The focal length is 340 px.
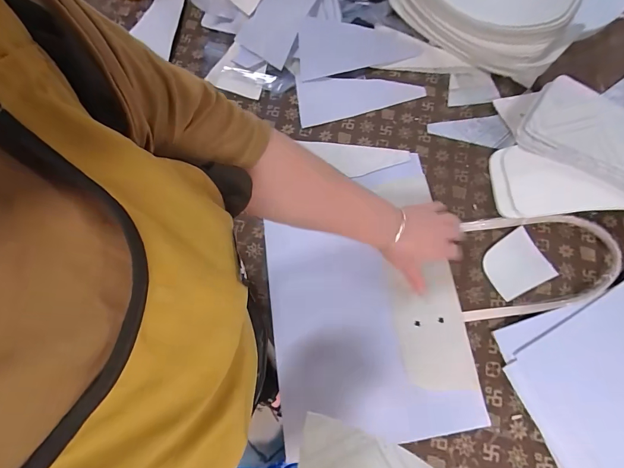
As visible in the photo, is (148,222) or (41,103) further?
(148,222)

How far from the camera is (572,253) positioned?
1.716 ft

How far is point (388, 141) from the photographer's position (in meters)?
0.591

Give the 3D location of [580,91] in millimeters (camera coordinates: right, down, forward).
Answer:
(395, -210, 504)

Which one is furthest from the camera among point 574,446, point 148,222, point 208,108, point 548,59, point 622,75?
point 622,75

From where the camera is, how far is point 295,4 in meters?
0.628

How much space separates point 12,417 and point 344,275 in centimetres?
40.1

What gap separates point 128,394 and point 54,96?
14.6 centimetres

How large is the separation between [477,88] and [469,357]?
46.1 cm

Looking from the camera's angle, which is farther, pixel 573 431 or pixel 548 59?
pixel 548 59

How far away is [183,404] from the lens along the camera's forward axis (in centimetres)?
19.2

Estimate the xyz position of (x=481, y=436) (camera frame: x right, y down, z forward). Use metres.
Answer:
(0.219, 0.263, 0.443)

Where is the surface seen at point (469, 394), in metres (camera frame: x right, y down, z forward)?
(0.210, 0.213, 0.455)

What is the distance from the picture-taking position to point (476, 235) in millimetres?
535

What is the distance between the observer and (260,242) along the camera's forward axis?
20.73 inches

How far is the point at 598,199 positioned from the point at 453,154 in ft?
0.693

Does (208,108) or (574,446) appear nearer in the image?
(208,108)

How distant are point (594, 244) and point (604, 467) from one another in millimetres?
302

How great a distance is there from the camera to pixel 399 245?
477 mm

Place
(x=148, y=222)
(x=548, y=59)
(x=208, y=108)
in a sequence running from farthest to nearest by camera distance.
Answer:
1. (x=548, y=59)
2. (x=208, y=108)
3. (x=148, y=222)

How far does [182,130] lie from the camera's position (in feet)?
0.792

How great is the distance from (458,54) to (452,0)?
4.95 inches

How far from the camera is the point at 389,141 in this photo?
592mm
